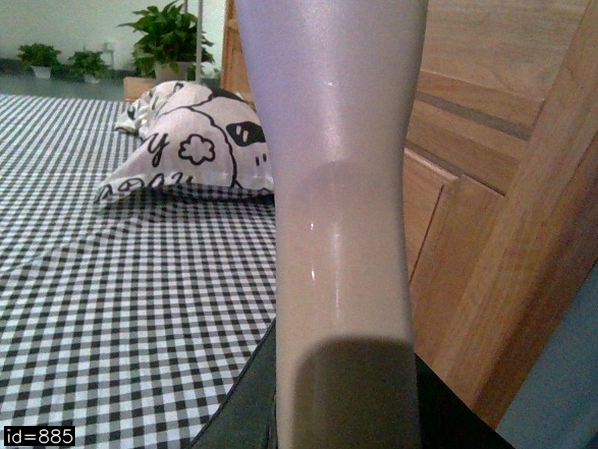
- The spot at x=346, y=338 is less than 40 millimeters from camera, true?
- No.
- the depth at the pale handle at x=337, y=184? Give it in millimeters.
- 73 millimeters.
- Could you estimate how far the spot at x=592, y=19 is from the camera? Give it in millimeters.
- 288 millimeters.
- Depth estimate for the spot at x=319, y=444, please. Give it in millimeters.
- 62 millimeters.
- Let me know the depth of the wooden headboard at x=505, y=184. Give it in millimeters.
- 361 millimeters.
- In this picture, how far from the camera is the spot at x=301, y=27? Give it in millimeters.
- 82 millimeters.
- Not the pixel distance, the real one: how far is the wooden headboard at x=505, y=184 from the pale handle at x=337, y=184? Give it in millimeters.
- 339 millimeters.
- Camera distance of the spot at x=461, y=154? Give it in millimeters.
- 427 millimeters.
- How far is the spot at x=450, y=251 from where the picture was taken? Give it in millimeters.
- 431 millimeters.
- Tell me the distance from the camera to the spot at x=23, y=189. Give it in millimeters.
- 736 millimeters.
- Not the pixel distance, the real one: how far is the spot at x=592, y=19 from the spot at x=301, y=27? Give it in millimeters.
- 309 millimeters.
